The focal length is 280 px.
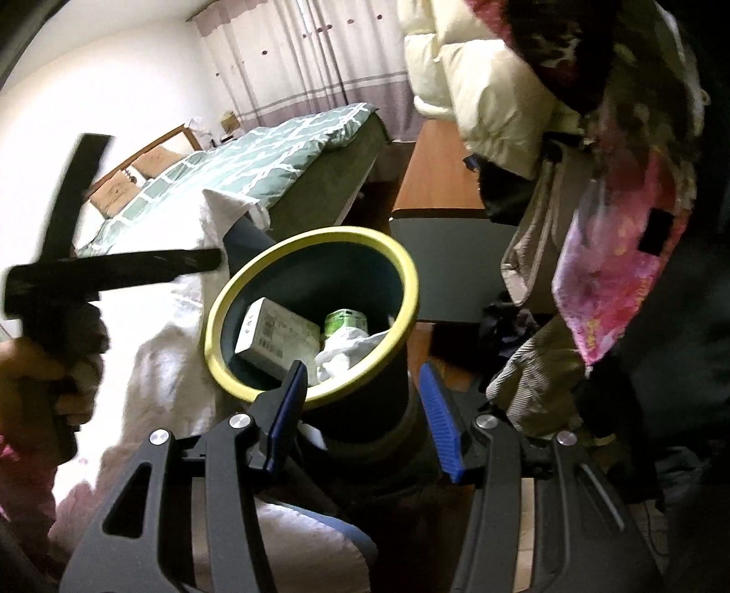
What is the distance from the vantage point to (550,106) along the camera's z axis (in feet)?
0.49

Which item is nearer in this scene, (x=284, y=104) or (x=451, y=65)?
(x=451, y=65)

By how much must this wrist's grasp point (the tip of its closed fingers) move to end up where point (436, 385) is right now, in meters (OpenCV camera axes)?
(0.027, -0.004, -0.029)

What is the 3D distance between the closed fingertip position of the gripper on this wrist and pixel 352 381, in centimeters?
7.7

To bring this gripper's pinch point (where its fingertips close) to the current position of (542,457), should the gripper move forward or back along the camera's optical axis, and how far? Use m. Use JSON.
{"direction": "back", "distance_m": 0.070}

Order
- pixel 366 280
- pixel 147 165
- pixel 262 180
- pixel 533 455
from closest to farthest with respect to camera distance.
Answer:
1. pixel 533 455
2. pixel 366 280
3. pixel 262 180
4. pixel 147 165

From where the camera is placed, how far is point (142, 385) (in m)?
0.18

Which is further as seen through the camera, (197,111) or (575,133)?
(197,111)

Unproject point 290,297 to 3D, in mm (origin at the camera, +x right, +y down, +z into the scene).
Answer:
(-101, -1, 385)

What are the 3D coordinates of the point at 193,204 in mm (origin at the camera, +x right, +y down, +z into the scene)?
(-302, -167, 415)

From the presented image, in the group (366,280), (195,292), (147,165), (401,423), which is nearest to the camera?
(195,292)

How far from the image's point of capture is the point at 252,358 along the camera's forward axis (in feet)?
0.97

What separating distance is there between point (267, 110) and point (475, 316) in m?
3.25

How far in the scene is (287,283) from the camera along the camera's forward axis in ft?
1.23

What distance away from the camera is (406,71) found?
6.645 ft

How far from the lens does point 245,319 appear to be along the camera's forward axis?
32.3 centimetres

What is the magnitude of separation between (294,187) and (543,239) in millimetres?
962

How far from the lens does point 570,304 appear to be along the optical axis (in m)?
0.18

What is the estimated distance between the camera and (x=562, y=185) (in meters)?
0.18

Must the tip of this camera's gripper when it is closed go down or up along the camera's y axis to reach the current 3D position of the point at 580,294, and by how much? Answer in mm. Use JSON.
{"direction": "up", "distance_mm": 39}

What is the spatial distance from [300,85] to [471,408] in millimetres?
3335

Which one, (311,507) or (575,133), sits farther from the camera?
(311,507)

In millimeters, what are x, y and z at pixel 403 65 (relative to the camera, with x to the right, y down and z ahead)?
(391, -2233, 1987)

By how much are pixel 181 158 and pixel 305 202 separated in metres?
2.16

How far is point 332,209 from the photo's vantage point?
126.7 centimetres

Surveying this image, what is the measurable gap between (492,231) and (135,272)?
602 mm

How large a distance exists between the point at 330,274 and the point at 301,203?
77.6cm
